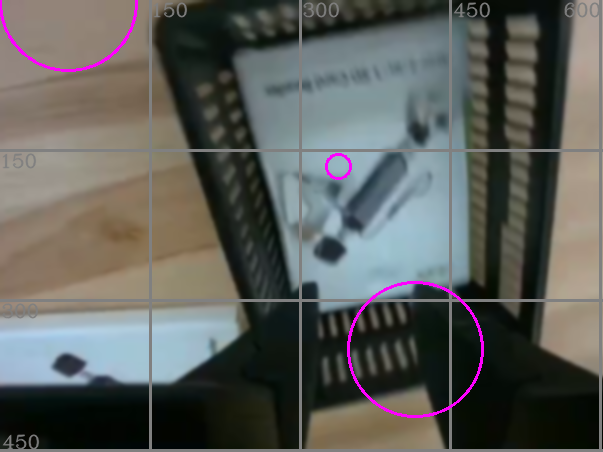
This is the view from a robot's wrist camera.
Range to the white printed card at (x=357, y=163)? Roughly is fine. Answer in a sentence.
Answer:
The depth is 209 millimetres.
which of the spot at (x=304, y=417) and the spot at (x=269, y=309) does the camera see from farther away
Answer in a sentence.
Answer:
I'd go with the spot at (x=269, y=309).
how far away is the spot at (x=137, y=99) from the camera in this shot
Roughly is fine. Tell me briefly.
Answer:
Around 190 millimetres.
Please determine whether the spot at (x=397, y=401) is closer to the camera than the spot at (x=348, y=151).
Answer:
No.
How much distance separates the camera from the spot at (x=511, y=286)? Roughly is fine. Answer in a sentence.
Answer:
It's 193 millimetres away.
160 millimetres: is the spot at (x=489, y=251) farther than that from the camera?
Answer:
Yes.
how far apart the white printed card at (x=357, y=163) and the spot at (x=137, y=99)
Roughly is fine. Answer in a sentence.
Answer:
They're about 108 millimetres apart.
